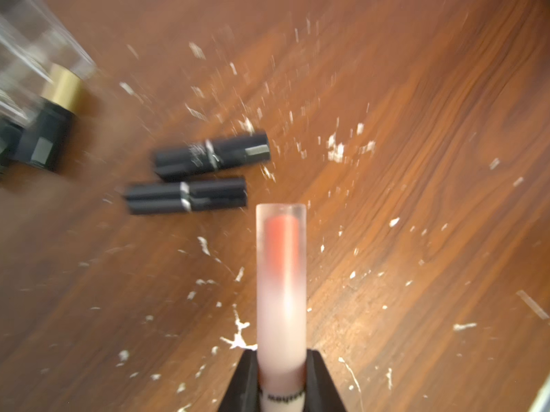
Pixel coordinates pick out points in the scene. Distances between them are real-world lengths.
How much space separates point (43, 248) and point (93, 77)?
0.118 meters

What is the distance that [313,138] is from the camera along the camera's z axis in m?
0.184

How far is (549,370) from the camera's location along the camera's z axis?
0.551ft

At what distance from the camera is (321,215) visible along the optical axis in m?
0.174

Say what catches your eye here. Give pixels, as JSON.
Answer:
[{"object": "frosted pink lipstick", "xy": [281, 286]}]

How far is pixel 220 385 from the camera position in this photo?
0.148 metres

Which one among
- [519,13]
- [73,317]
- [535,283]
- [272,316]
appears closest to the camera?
[272,316]

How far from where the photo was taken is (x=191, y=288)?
15.8 cm

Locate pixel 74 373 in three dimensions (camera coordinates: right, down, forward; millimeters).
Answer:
(-129, 101, 144)

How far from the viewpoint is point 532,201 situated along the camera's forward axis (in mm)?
190

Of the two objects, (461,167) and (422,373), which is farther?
(461,167)

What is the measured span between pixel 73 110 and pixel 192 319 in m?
0.158

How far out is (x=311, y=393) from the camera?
6.5cm

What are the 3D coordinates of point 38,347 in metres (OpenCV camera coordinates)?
(-0.152, 0.085, 0.145)

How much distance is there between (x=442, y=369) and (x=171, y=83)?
11.24 inches

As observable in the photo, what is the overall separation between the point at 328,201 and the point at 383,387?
0.131 meters

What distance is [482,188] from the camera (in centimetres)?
18.9
